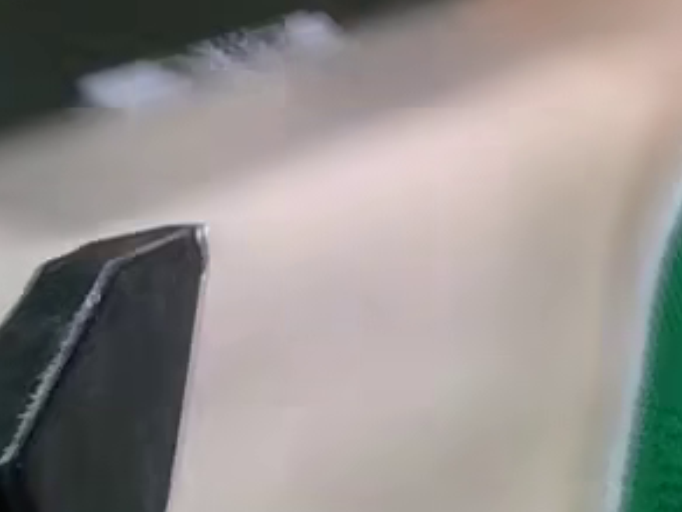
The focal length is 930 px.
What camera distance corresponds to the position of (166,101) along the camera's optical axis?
180 millimetres

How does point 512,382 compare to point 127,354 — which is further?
point 512,382

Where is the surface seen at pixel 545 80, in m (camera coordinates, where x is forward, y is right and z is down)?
(0.197, 0.045, -0.038)

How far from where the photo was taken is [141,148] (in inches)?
6.96

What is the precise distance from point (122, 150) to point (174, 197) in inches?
0.51

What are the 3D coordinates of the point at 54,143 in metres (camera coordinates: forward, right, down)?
(0.174, -0.052, -0.021)

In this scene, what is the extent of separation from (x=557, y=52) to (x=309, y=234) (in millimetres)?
70

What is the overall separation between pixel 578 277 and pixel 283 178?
63 millimetres

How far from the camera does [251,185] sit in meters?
0.179

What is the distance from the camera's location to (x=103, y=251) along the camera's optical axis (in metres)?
0.087

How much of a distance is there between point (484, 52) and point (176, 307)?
0.121m

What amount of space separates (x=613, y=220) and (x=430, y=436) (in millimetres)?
60

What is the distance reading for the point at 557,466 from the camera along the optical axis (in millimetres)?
177

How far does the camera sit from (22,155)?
172 mm

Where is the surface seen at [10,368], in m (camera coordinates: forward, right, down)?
(0.069, -0.024, 0.008)

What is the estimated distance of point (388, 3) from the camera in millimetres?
186

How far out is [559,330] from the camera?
18.4 cm

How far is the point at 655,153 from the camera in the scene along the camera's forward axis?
0.197m

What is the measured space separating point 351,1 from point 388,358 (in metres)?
0.070

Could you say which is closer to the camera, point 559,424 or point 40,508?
point 40,508

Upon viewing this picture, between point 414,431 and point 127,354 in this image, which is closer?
point 127,354
